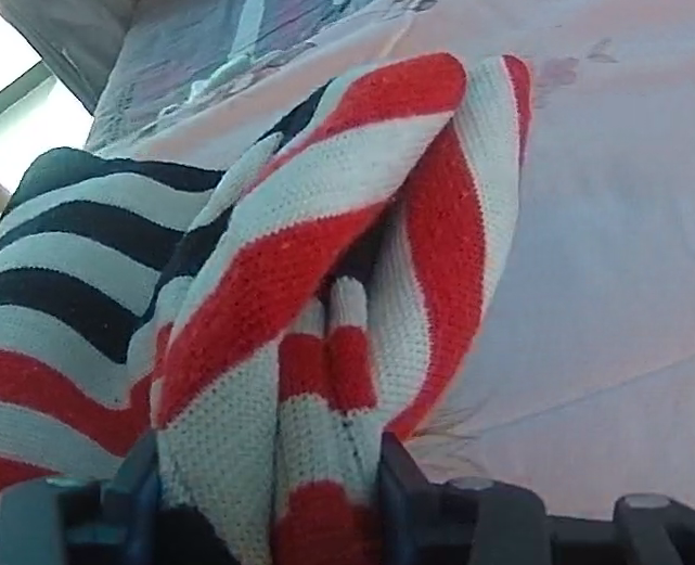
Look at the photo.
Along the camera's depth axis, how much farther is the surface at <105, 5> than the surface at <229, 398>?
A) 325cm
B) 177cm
B) 177cm
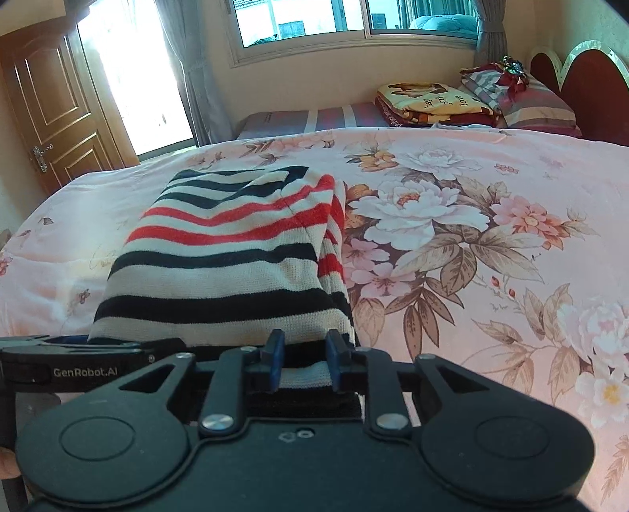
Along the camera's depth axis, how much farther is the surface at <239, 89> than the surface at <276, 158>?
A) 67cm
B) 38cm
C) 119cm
C) 119cm
